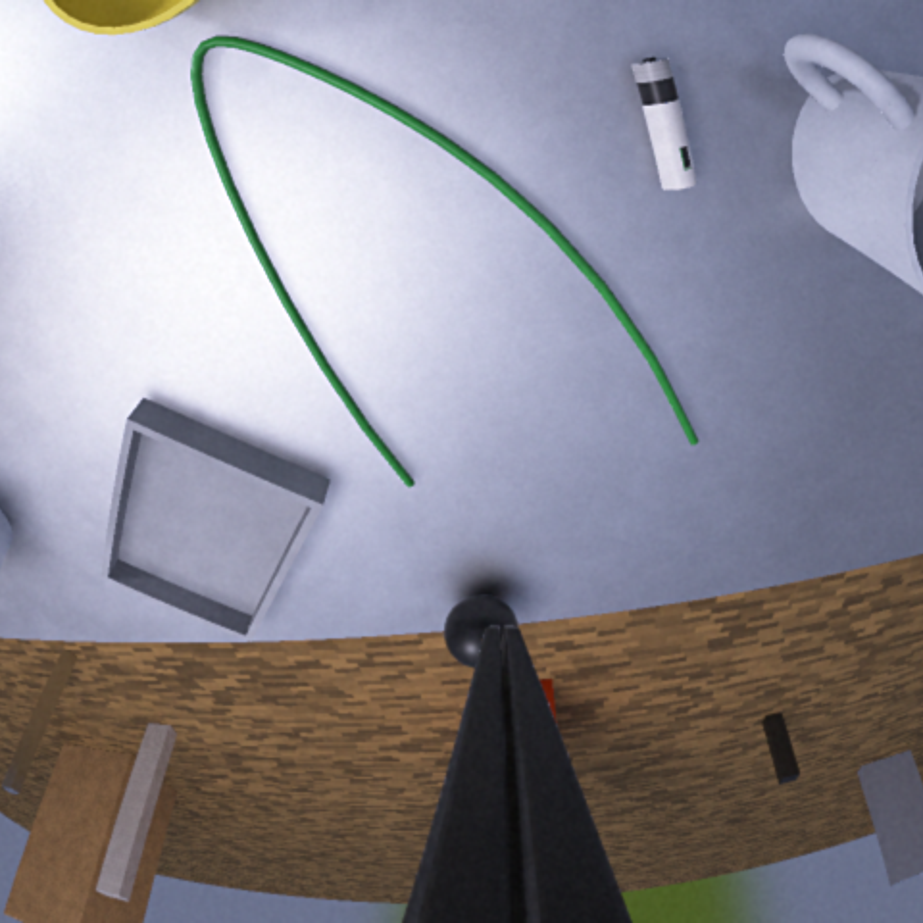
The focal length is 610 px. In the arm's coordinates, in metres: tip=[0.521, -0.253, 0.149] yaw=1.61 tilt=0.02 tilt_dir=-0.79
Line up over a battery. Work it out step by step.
Battery: pixel (666, 124)
Spot straight below the gripper: (480, 290)
Gap right in the image: about 0.065 m
Gap up in the image: about 0.077 m
Image right, in the arm's axes = (cos(yaw), sin(yaw)) = (cos(1.61), sin(1.61)) = (-0.039, 0.999)
Image up, in the arm's axes = (-sin(yaw), cos(yaw)) = (-0.999, -0.039)
Move = gap right * image right + gap up * image up = 0.065 * (-0.039, 0.999) + 0.077 * (-0.999, -0.039) = (-0.079, 0.062) m
New position = tip + move = (0.521, -0.253) + (-0.079, 0.062) = (0.442, -0.191) m
Length of the move = sqrt((-0.079)^2 + 0.062^2) = 0.100 m
Lined up before moving (within 0.02 m)? 0.100 >= 0.02, so no
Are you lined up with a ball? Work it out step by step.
Ball: pixel (472, 625)
Spot straight below the gripper: (480, 290)
Gap right in the image: about 0.002 m
Gap up in the image: about -0.178 m
Image right, in the arm's axes = (cos(yaw), sin(yaw)) = (cos(1.61), sin(1.61)) = (-0.039, 0.999)
Image up, in the arm's axes = (-sin(yaw), cos(yaw)) = (-0.999, -0.039)
Move = gap right * image right + gap up * image up = 0.002 * (-0.039, 0.999) + (-0.178) * (-0.999, -0.039) = (0.178, 0.009) m
New position = tip + move = (0.521, -0.253) + (0.178, 0.009) = (0.699, -0.244) m
Length of the move = sqrt(0.178^2 + 0.009^2) = 0.178 m
Lined up (within 0.02 m)? 0.178 >= 0.02, so no
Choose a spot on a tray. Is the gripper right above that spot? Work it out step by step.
Tray: pixel (204, 520)
Spot straight below the gripper: (480, 290)
Gap right in the image: about -0.151 m
Gap up in the image: about -0.133 m
Image right, in the arm's axes = (cos(yaw), sin(yaw)) = (cos(1.61), sin(1.61)) = (-0.039, 0.999)
Image up, in the arm's axes = (-sin(yaw), cos(yaw)) = (-0.999, -0.039)
Move = gap right * image right + gap up * image up = -0.151 * (-0.039, 0.999) + (-0.133) * (-0.999, -0.039) = (0.139, -0.146) m
New position = tip + move = (0.521, -0.253) + (0.139, -0.146) = (0.660, -0.399) m
Length of the move = sqrt(0.139^2 + (-0.146)^2) = 0.202 m
Lined up (within 0.02 m)? 0.202 >= 0.02, so no
